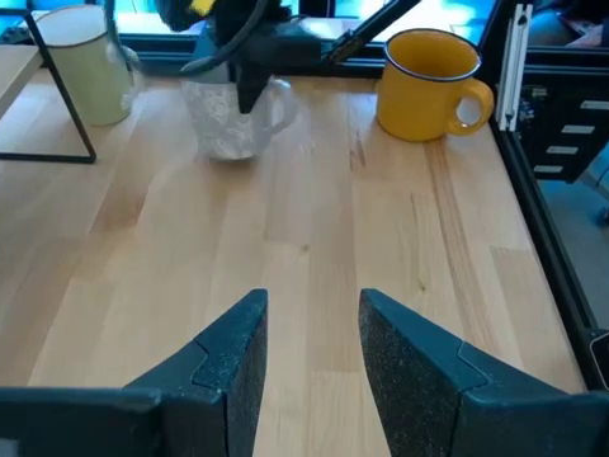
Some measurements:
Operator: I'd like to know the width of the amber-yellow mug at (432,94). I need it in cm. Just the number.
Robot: 12.3
